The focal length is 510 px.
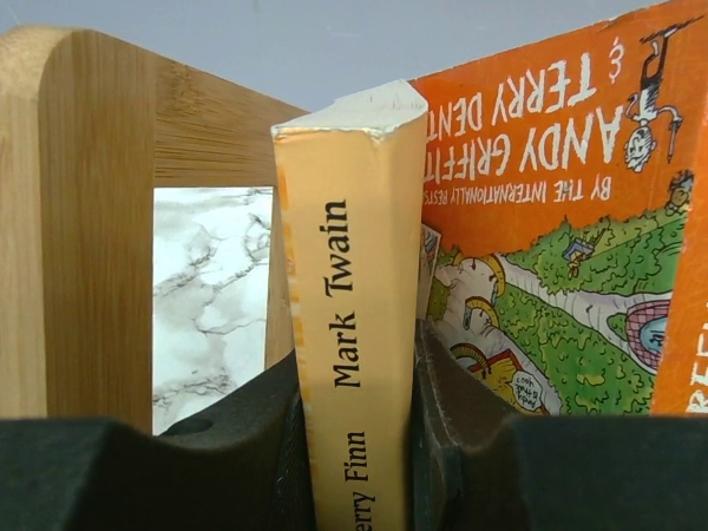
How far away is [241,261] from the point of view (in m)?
0.369

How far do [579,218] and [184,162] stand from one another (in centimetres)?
9.1

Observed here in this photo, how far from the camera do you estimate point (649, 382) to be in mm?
81

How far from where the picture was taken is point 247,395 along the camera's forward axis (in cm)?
9.0

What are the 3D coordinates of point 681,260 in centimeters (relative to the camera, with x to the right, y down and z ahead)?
(5.2, -0.1, 7.6)

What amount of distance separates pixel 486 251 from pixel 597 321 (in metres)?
0.035

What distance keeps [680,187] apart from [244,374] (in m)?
0.279

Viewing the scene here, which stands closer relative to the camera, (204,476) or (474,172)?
(204,476)

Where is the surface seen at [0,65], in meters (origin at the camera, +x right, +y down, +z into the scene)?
(-0.057, -0.032, 0.087)

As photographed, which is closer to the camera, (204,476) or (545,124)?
(204,476)

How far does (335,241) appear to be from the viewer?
75mm

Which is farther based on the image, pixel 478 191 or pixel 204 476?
pixel 478 191

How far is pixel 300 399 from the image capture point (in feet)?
0.294

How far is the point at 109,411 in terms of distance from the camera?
10.9 centimetres

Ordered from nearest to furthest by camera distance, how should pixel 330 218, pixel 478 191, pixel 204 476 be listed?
pixel 204 476 < pixel 330 218 < pixel 478 191

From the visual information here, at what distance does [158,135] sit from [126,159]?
0.038 feet

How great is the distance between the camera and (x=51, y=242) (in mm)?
90

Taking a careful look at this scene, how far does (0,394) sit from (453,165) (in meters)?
0.108

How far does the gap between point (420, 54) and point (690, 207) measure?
0.989ft

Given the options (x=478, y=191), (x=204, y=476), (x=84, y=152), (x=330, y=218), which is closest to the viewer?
(x=204, y=476)

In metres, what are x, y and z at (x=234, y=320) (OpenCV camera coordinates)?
(-0.077, 0.036, 0.341)

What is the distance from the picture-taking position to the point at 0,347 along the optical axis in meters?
0.093

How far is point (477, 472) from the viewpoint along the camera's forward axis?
44 millimetres
